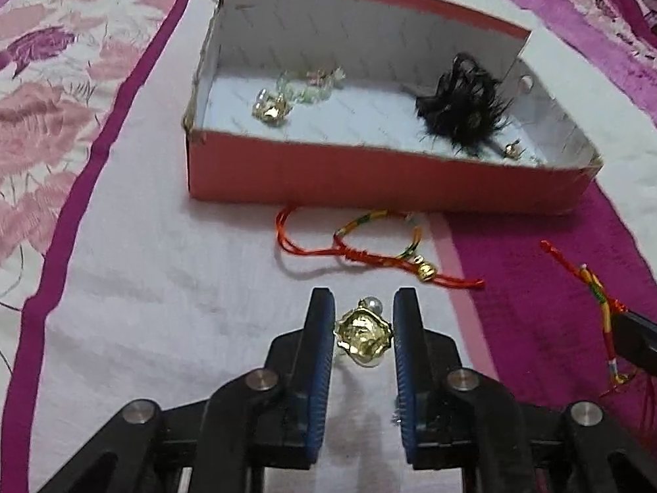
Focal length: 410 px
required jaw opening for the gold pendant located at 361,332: 1.6 centimetres.
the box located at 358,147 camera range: 19.3 centimetres.
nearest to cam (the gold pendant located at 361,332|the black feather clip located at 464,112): The gold pendant.
